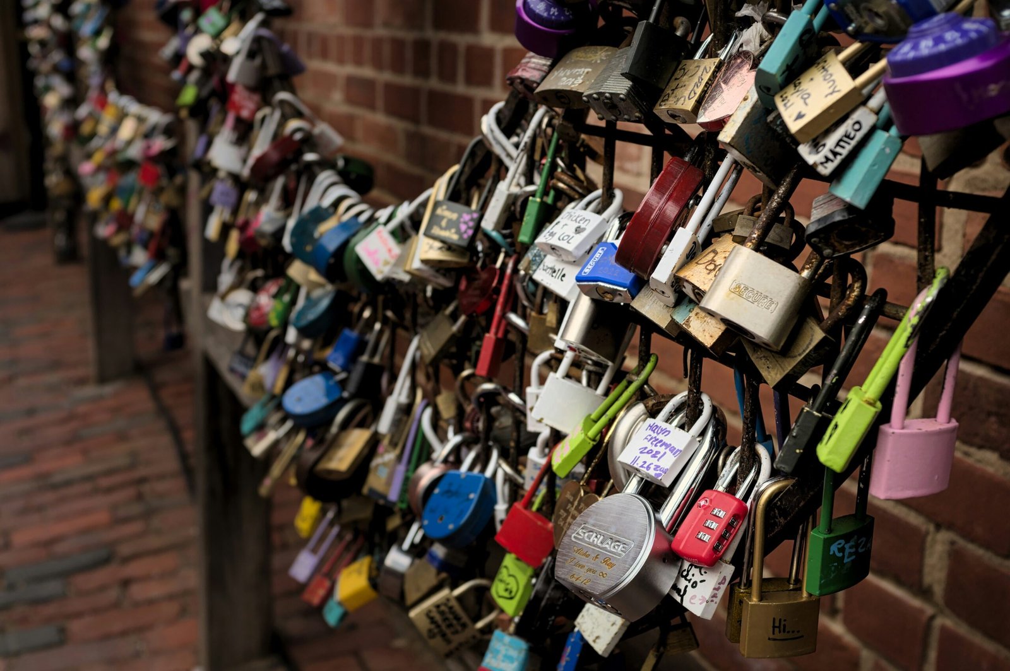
Euclidean the padlock at column 629, row 543–the black padlock at column 829, row 391 - 11.5 cm
the padlock at column 629, row 543 distance from lens - 65.7 cm
the brass padlock at column 777, row 608 / the red padlock at column 528, row 526 distance - 20.2 cm
the brass padlock at column 777, row 608 distance from lens - 64.3 cm
nearer item, the red padlock at column 528, row 526 vs the mint green padlock at column 873, row 385 - The mint green padlock
lens-to-point column 536, row 2 distance - 74.9 cm
